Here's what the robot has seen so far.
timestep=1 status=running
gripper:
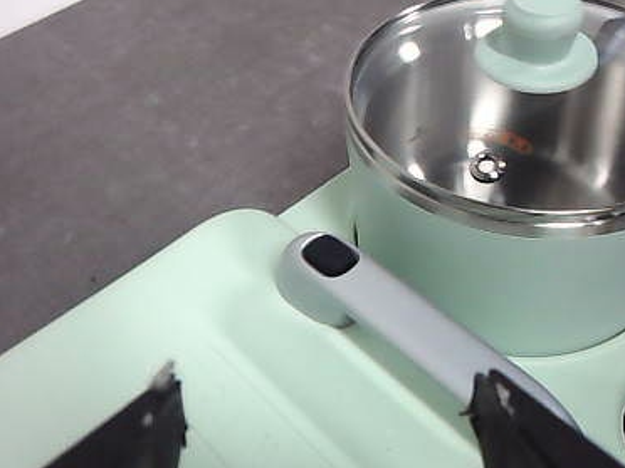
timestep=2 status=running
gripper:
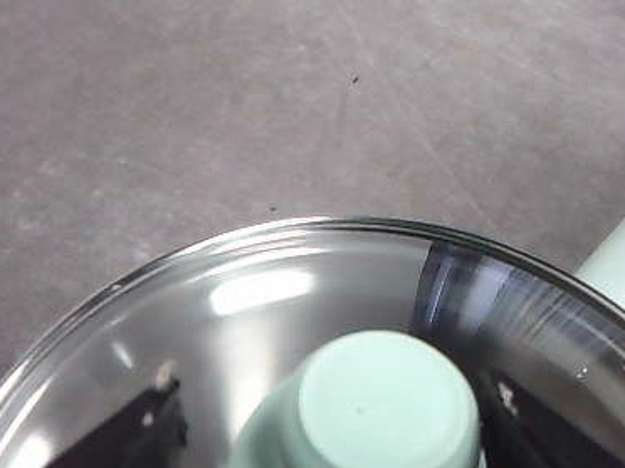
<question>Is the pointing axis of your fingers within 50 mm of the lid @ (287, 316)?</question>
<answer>yep</answer>
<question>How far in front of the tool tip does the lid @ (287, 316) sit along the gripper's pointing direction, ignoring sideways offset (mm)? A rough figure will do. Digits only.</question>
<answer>63</answer>
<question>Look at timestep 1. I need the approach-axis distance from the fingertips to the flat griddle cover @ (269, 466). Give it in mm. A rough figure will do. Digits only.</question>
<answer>122</answer>
